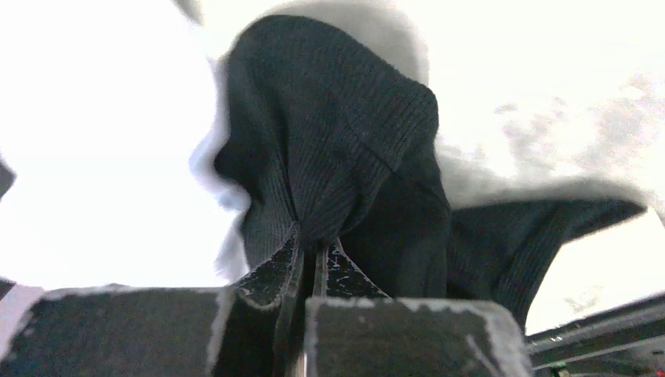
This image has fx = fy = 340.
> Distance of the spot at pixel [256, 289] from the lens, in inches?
Looks like 3.0in.
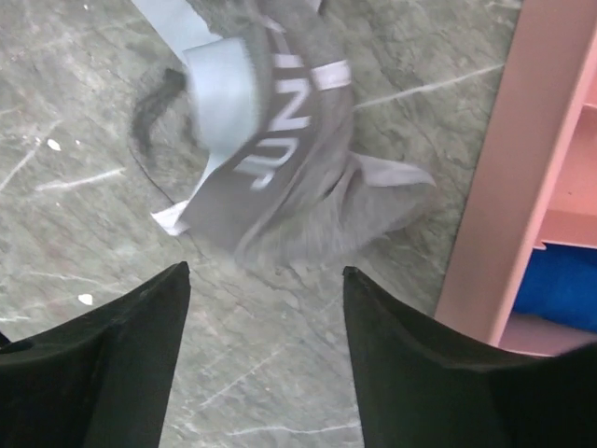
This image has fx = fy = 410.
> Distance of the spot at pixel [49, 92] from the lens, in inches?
Looks like 9.0in.
